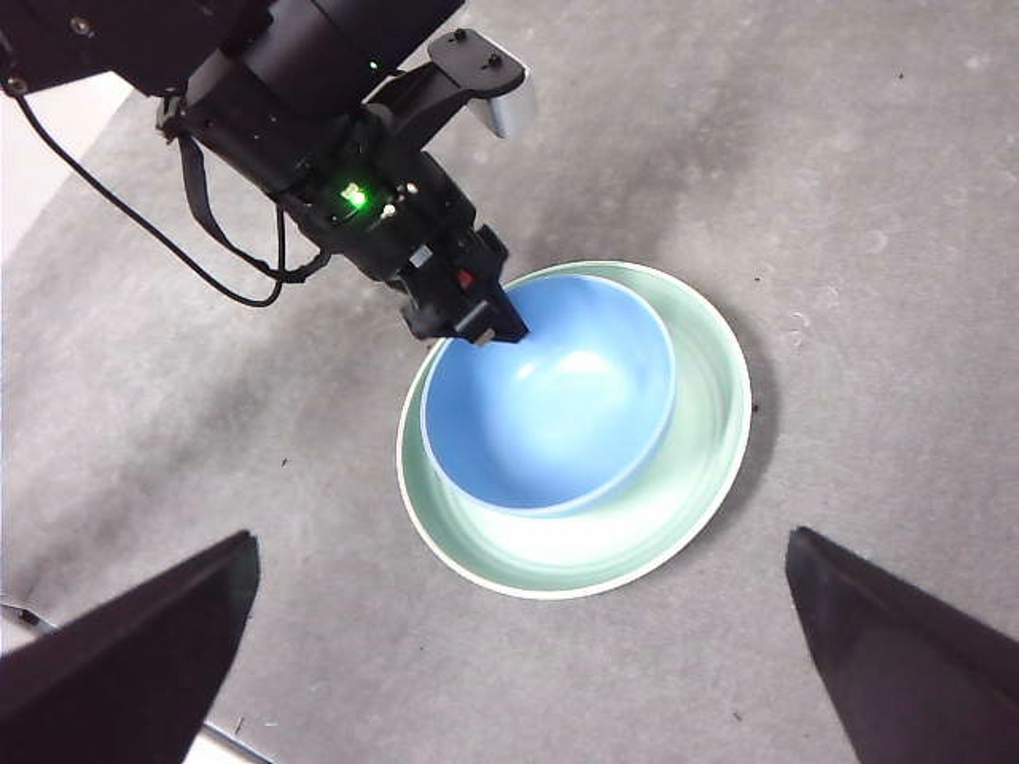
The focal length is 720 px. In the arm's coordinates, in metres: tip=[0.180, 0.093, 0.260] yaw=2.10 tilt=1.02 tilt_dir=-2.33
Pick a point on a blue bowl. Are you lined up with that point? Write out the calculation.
Blue bowl: at (550, 395)
Spot straight below the gripper: (750, 739)
Error right in the picture ≈ -0.080 m
Error up in the picture ≈ 0.180 m
Picture right, in the arm's axes = (cos(yaw), sin(yaw)) = (cos(2.10), sin(2.10)) = (-0.505, 0.863)
Picture up, in the arm's axes = (-sin(yaw), cos(yaw)) = (-0.863, -0.505)
Move = error right · picture right + error up · picture up = -0.080 · (-0.505, 0.863) + 0.180 · (-0.863, -0.505) = (-0.115, -0.160) m
Target = tip + move = (0.180, 0.093) + (-0.115, -0.160) = (0.065, -0.067) m
Length of the move = √((-0.115)² + (-0.160)²) = 0.197 m
Lined up (within 0.02 m)? 0.197 ≥ 0.02, so no
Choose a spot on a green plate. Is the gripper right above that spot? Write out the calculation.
Green plate: at (699, 432)
Spot straight below the gripper: (750, 739)
Error right in the picture ≈ 0.000 m
Error up in the picture ≈ 0.143 m
Picture right, in the arm's axes = (cos(yaw), sin(yaw)) = (cos(2.10), sin(2.10)) = (-0.505, 0.863)
Picture up, in the arm's axes = (-sin(yaw), cos(yaw)) = (-0.863, -0.505)
Move = error right · picture right + error up · picture up = 0.000 · (-0.505, 0.863) + 0.143 · (-0.863, -0.505) = (-0.123, -0.072) m
Target = tip + move = (0.180, 0.093) + (-0.123, -0.072) = (0.057, 0.021) m
Length of the move = √((-0.123)² + (-0.072)²) = 0.143 m
Lined up (within 0.02 m)? 0.143 ≥ 0.02, so no
